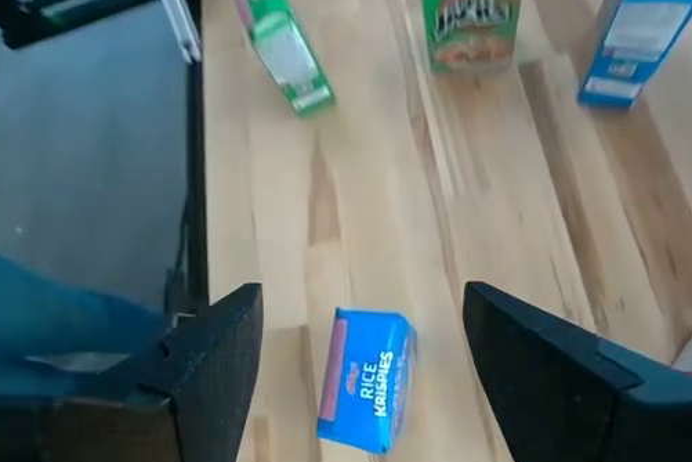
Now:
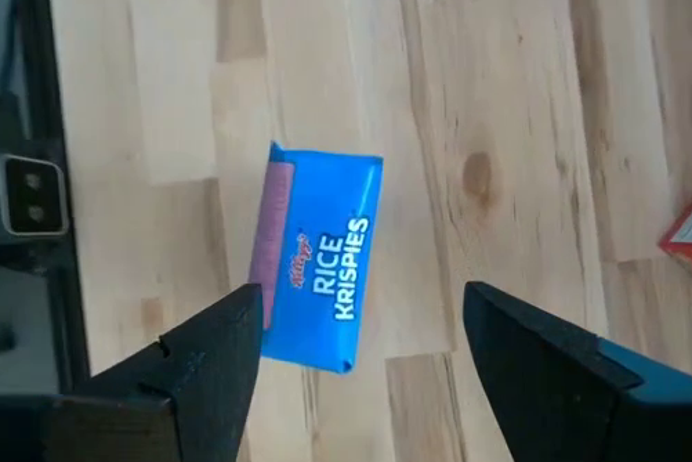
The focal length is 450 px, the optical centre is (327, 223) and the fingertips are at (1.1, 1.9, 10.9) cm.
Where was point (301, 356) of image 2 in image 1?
[354, 440]
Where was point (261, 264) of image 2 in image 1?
[329, 381]
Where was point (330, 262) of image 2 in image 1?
[370, 378]
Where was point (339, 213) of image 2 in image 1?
[374, 348]
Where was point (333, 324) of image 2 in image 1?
[373, 418]
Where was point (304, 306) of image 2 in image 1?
[354, 406]
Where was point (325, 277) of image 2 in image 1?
[367, 388]
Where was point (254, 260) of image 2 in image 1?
[326, 379]
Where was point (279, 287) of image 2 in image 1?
[339, 394]
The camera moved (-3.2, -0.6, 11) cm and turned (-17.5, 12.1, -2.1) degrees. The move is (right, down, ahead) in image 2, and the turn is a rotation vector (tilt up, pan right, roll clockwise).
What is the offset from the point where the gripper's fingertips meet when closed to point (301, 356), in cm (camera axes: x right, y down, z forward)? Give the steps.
In image 1: (354, 440)
Lens distortion: small
Without the rotation = (354, 440) rotated by (17.5, -12.1, 2.1) degrees = (255, 288)
Shift in y = 288 - 356 = -68 px
Pixels from centre = 288 - 223 = 65 px
Depth = (focal length × move down - pixels from centre × move ahead) / shift = (450 × (-0.6) - 65 × 11) / (-68) = (-270 - 715) / (-68) = -985 / (-68) = 14.5 cm
Right of the camera = (x - centre x) × depth / focal length = (301 - 327) × 14.5 / 450 = -0.8 cm
Down from the camera = (y - centre y) × depth / focal length = (356 - 223) × 14.5 / 450 = 4.3 cm
From the fingertips = (right, down, depth) - fingertips = (-0.8, 4.3, 14.5) - (1.1, 1.9, 10.9) = (-1.9, 2.4, 3.6) cm
Between the fingers? no
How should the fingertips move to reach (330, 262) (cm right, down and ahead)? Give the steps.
In image 1: (370, 378)
Lens distortion: small
Without the rotation = (370, 378) rotated by (17.5, -12.1, 2.1) degrees = (271, 234)
Shift in x = 271 - 330 = -59 px
Pixels from centre = 271 - 327 = -56 px
Depth = (focal length × move right - pixels from centre × move ahead) / shift = (450 × (-3.2) - (-56) × 11) / (-59) = (-1440 - (-616)) / (-59) = -824 / (-59) = 14.0 cm
Right of the camera = (x - centre x) × depth / focal length = (330 - 327) × 14.0 / 450 = 0.1 cm
Down from the camera = (y - centre y) × depth / focal length = (262 - 223) × 14.0 / 450 = 1.2 cm
From the fingertips = (right, down, depth) - fingertips = (0.1, 1.2, 14.0) - (1.1, 1.9, 10.9) = (-1.0, -0.7, 3.1) cm
Between the fingers? no
